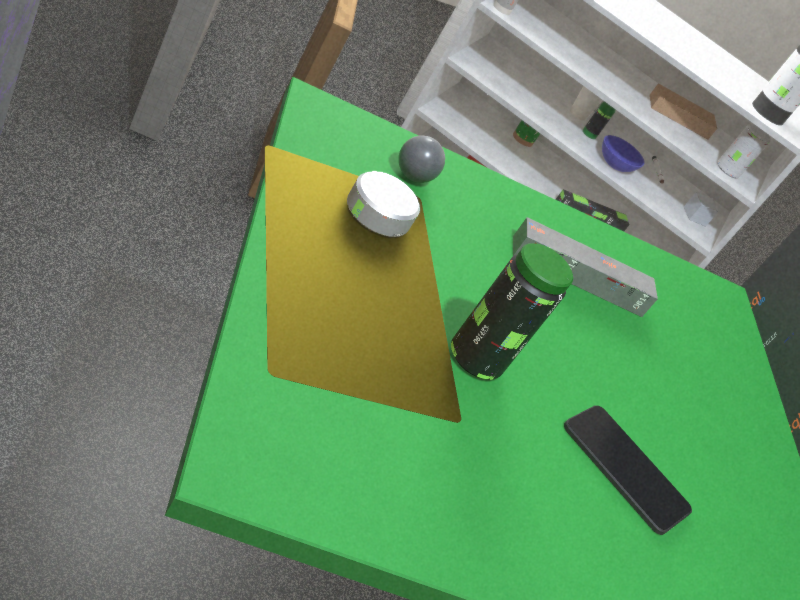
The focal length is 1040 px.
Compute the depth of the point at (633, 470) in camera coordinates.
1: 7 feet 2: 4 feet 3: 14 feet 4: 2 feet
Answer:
2
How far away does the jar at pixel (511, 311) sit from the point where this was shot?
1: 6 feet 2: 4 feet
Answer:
2
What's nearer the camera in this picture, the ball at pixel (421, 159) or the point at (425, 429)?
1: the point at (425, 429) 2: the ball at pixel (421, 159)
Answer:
1
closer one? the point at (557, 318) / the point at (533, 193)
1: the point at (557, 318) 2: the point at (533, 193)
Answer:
1
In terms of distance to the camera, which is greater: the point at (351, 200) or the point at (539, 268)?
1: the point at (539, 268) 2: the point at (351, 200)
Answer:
2
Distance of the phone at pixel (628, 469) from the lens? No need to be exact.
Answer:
4 feet.
